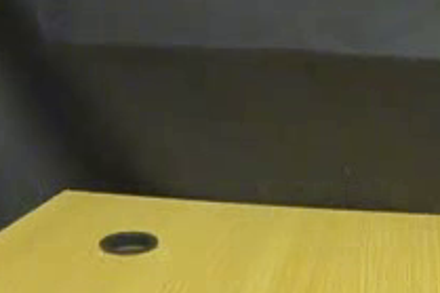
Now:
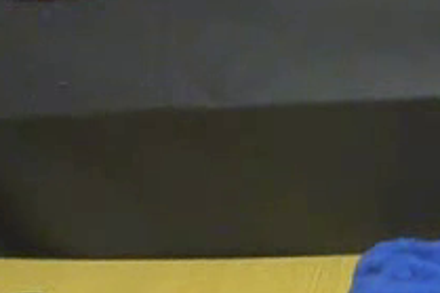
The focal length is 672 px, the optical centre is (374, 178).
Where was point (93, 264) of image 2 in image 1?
[194, 204]
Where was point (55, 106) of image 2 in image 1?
[173, 39]
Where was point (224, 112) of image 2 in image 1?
[355, 63]
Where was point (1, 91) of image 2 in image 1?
[112, 19]
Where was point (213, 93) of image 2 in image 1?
[347, 43]
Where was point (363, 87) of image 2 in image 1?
out of view
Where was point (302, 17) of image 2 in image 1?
out of view
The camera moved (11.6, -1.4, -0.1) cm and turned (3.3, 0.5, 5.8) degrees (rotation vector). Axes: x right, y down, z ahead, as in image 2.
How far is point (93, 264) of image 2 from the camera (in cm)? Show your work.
Same point in image 1: (194, 204)
Lens distortion: too large to triangulate
Depth by eye ~ 67.7 cm
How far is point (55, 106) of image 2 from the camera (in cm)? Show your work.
Same point in image 1: (173, 39)
Lens distortion: too large to triangulate
Depth by eye ~ 66.2 cm
